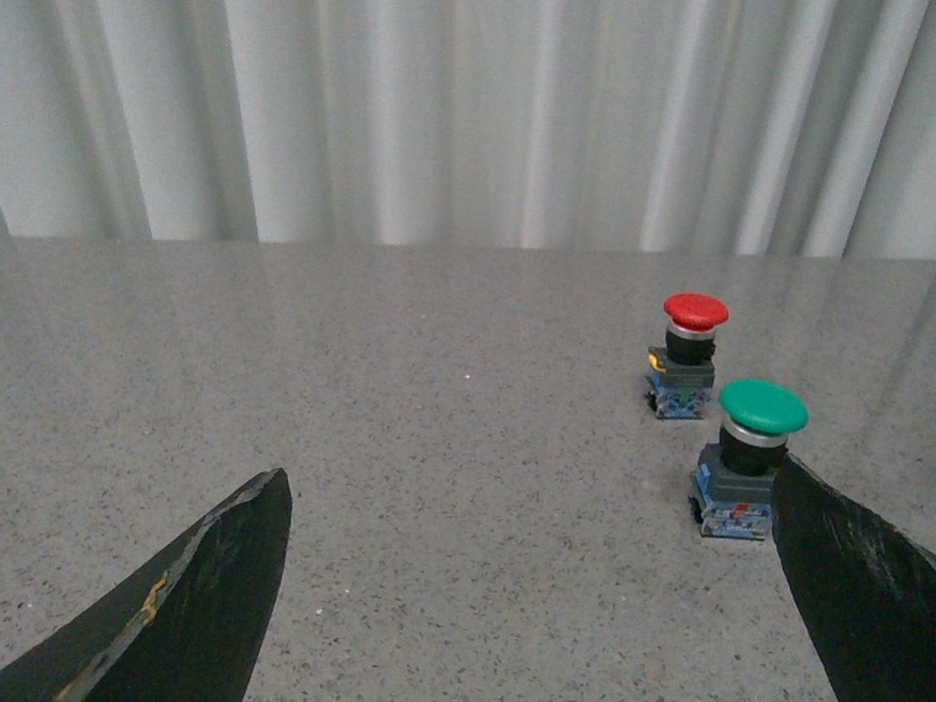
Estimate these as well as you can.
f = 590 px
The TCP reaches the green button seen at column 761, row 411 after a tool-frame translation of 119 mm right, 76 mm down and 129 mm forward.
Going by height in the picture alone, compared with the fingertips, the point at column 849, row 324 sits higher.
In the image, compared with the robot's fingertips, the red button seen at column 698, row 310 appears higher.
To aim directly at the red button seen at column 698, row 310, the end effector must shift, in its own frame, down.
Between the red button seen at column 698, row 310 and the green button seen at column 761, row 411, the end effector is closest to the green button.
